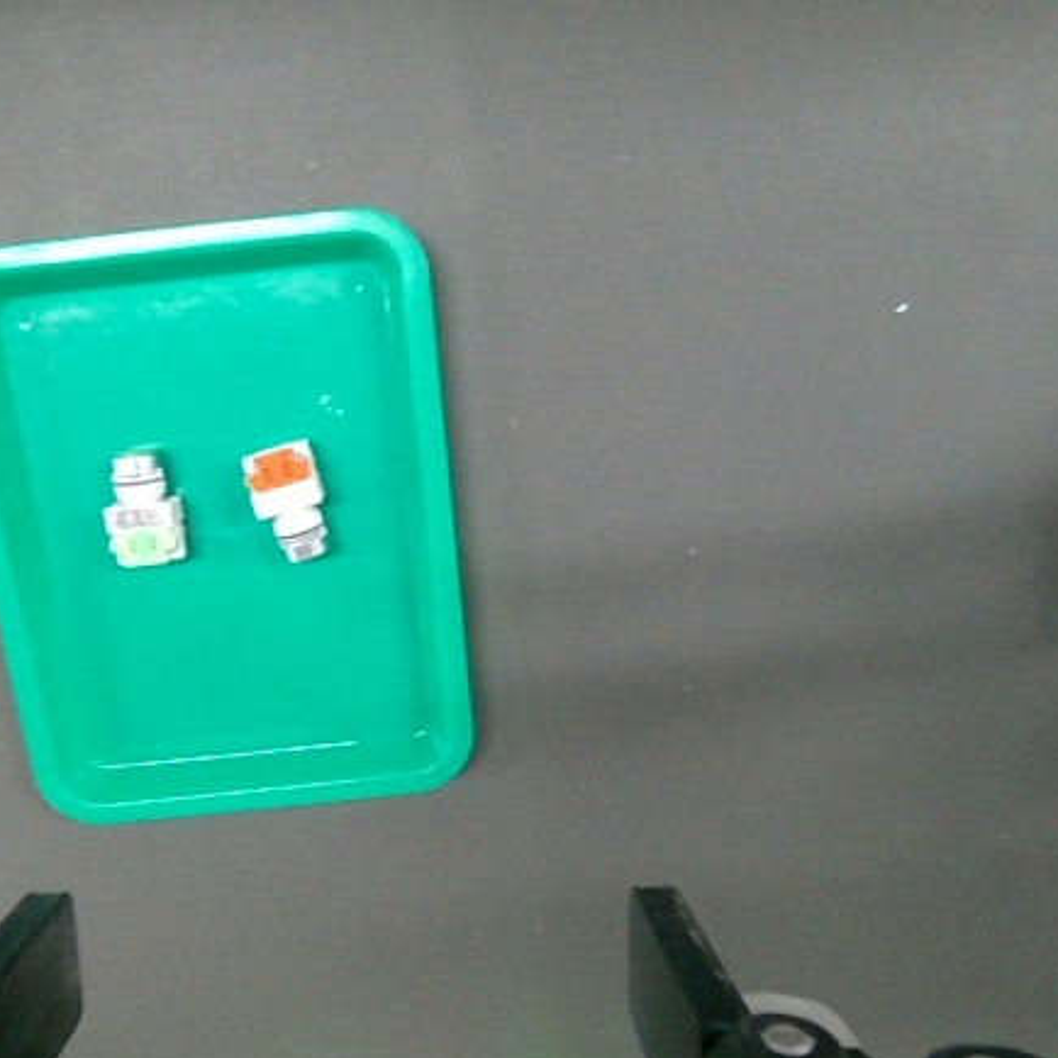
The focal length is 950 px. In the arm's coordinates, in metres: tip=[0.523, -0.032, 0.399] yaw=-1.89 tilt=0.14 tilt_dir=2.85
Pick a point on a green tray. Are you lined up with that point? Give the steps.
Green tray: at (223, 681)
Going straight down, the gripper lands at: (396, 545)
Gap right in the picture: about -0.107 m
Gap up in the picture: about -0.083 m
Picture right, in the arm's axes = (cos(yaw), sin(yaw)) = (cos(-1.89), sin(-1.89)) = (-0.314, -0.949)
Picture up, in the arm's axes = (-sin(yaw), cos(yaw)) = (0.949, -0.314)
Move = gap right * picture right + gap up * picture up = -0.107 * (-0.314, -0.949) + (-0.083) * (0.949, -0.314) = (-0.045, 0.128) m
Goal = tip + move = (0.523, -0.032) + (-0.045, 0.128) = (0.478, 0.096) m
Length of the move = sqrt((-0.045)^2 + 0.128^2) = 0.136 m
Lined up (within 0.02 m)? 0.136 >= 0.02, so no
